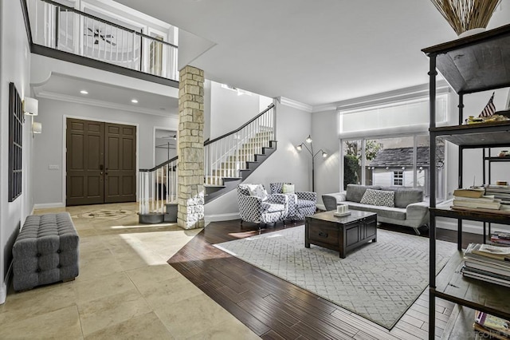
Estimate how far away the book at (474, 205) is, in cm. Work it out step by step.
Opposite edges: (453, 203), (500, 207)
Actual size ~ 24.7 cm
Apparent size = sqrt((500 - 453)**2 + (207 - 203)**2) = 47 px
Focal length ~ 250 px
Depth = focal length * actual size / apparent size = 250 * 24.7 / 47 = 131.4 cm
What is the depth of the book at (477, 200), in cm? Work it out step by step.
Opposite edges: (453, 199), (499, 199)
Actual size ~ 24.3 cm
Apparent size = 499 - 453 = 46 px
Depth = focal length * actual size / apparent size = 250 * 24.3 / 46 = 132.1 cm
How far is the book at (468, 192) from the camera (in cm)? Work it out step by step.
Opposite edges: (452, 193), (484, 193)
Actual size ~ 17.2 cm
Apparent size = 484 - 452 = 32 px
Depth = focal length * actual size / apparent size = 250 * 17.2 / 32 = 134.4 cm
